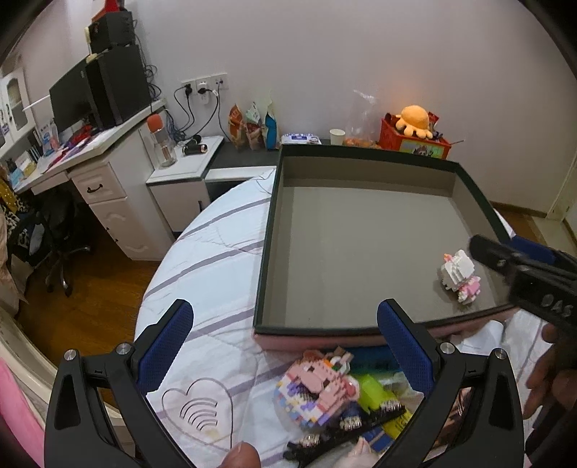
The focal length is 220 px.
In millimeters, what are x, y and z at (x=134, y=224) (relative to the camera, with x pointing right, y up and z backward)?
(-695, 60, -872)

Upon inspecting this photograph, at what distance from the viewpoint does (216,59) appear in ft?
2.53

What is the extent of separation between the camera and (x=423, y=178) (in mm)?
278

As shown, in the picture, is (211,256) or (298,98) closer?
(211,256)

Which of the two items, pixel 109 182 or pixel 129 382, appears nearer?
pixel 129 382

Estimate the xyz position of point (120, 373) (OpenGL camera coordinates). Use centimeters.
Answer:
(-5.4, -4.6, -4.8)

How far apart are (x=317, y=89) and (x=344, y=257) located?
0.98m

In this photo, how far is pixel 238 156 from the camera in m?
0.99

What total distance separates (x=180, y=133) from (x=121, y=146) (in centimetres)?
44.4

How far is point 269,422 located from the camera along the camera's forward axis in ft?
0.41

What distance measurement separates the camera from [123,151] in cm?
68.5

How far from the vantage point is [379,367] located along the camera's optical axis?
14.2 cm

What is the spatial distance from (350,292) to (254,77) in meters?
1.06

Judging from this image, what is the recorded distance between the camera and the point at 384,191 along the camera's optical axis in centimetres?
29.2

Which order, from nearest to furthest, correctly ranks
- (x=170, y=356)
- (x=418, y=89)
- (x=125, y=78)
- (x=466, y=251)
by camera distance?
(x=170, y=356) → (x=466, y=251) → (x=125, y=78) → (x=418, y=89)

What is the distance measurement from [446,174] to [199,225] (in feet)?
1.22

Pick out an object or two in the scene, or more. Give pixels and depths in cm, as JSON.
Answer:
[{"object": "box", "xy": [360, 230], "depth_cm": 24.6}, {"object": "white desk", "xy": [108, 172], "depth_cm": 63.9}]

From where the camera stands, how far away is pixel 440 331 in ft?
0.43
